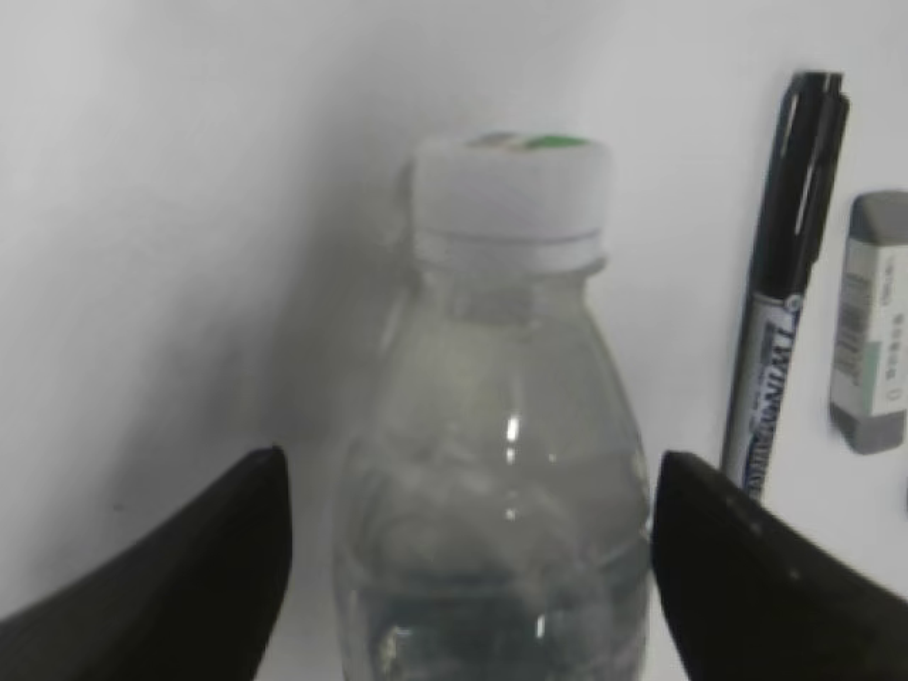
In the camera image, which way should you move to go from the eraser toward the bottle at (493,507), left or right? left
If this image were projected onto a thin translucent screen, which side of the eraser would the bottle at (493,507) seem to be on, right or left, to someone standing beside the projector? left
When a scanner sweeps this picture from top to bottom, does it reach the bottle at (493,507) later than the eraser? yes
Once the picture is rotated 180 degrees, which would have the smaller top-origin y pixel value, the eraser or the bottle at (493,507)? the bottle
